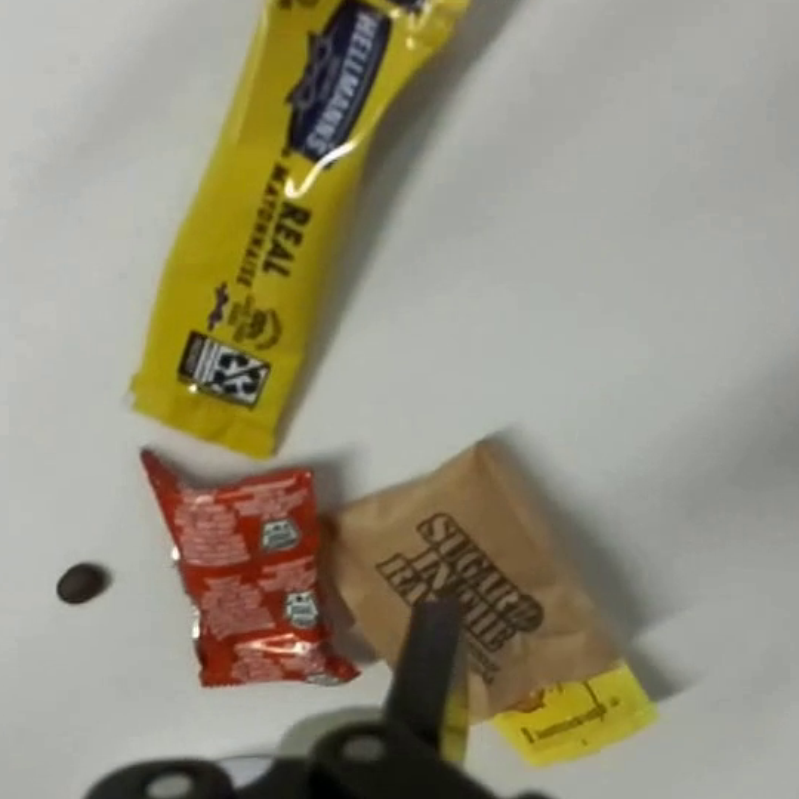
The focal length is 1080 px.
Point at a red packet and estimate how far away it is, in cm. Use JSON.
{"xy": [258, 592], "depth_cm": 23.6}
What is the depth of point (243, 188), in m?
0.181
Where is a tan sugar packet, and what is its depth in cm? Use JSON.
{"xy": [465, 562], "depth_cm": 22.9}
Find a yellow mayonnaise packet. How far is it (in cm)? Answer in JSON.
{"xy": [272, 200], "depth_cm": 18.2}
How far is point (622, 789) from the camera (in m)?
0.297
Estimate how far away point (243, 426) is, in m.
0.215
